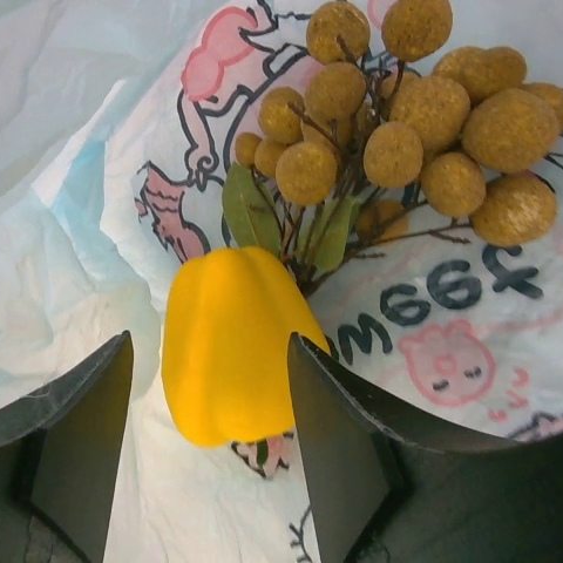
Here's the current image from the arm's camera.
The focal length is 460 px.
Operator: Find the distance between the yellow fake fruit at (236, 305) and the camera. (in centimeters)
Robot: I'd estimate 19.1 centimeters.
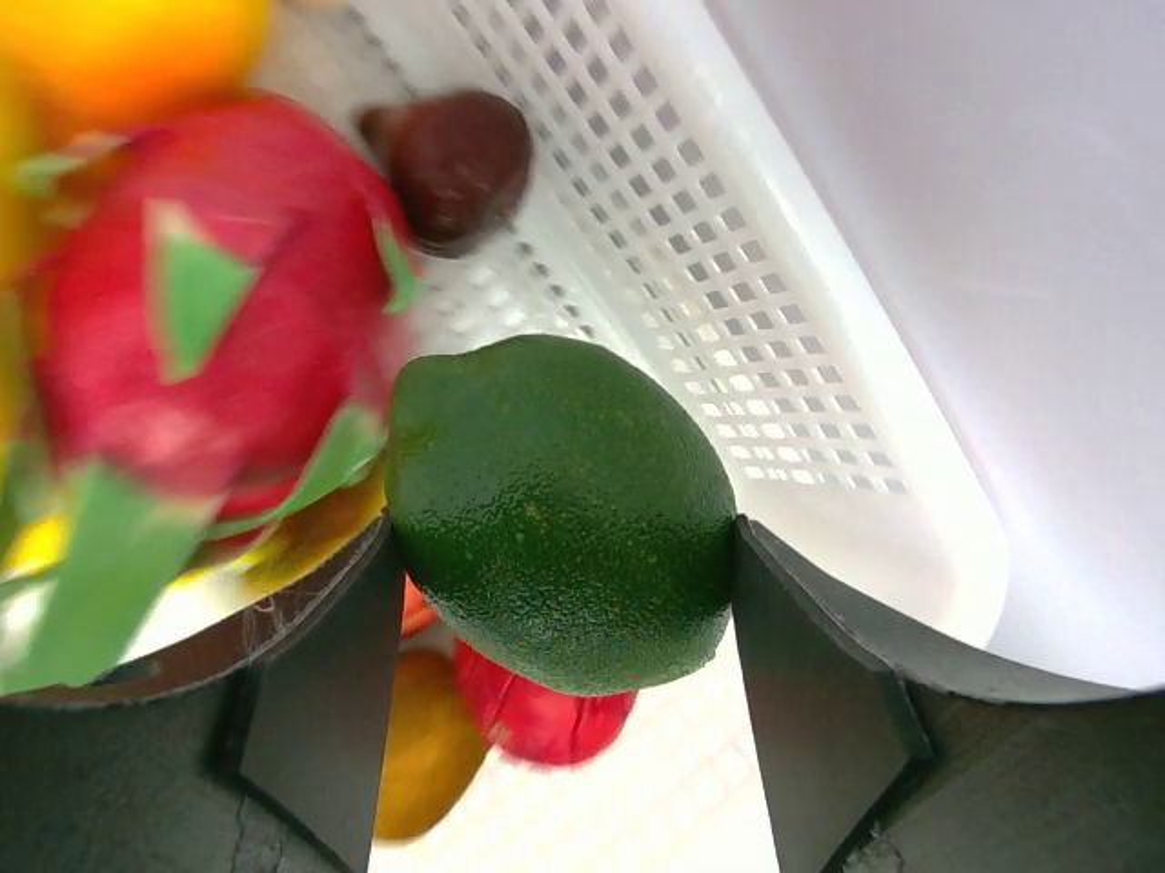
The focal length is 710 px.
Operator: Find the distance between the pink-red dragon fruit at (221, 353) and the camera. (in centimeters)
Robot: I'd estimate 15.2 centimeters.
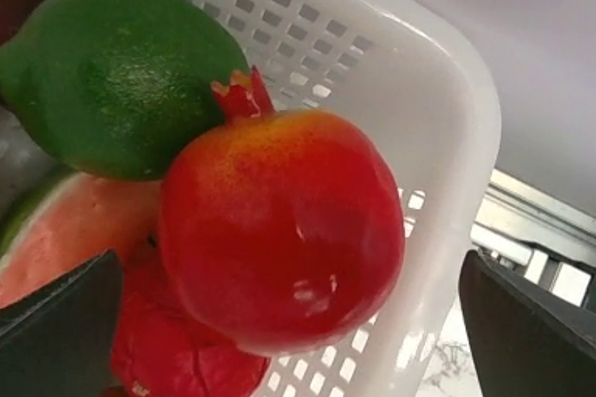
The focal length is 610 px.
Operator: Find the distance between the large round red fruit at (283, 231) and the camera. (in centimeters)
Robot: I'd estimate 15.7 centimeters.
